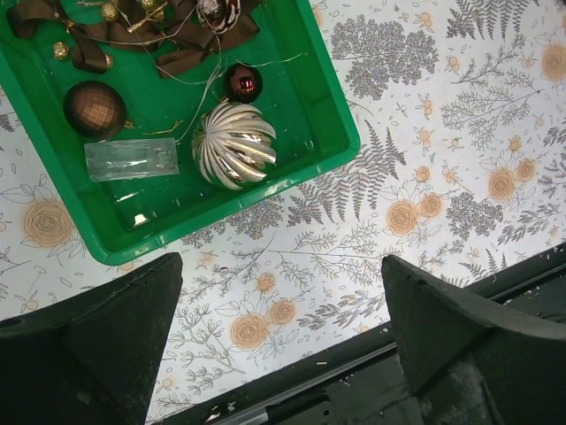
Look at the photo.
Q1. is the dark red bauble at x=244, y=81 left or right of the gold glitter bauble at x=59, y=48 in this picture?
A1. right

Q2. Looking at this image, if the gripper moves 10 cm forward, will the fingertips travel beyond the gold glitter bauble at x=59, y=48?
A2. no

Q3. If the gripper were moved 32 cm forward, would its fingertips pass beyond the dark red bauble at x=244, y=81?
A3. yes

